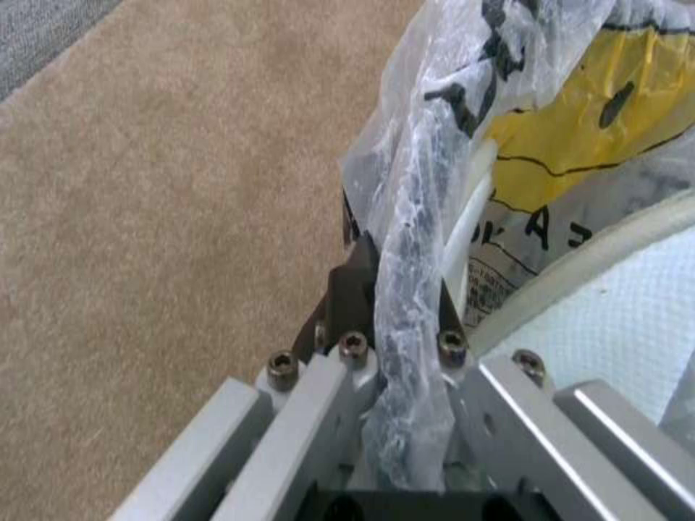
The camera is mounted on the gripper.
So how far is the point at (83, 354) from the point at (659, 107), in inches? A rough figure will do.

Straight line: 17 in.

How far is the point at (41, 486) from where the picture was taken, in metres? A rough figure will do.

Close to 0.28 m.

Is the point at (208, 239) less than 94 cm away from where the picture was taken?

yes

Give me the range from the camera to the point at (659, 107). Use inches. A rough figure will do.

Its depth is about 6 in.

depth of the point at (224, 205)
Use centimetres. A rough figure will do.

About 41 cm from the camera.

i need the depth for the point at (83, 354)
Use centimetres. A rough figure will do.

Close to 32 cm.

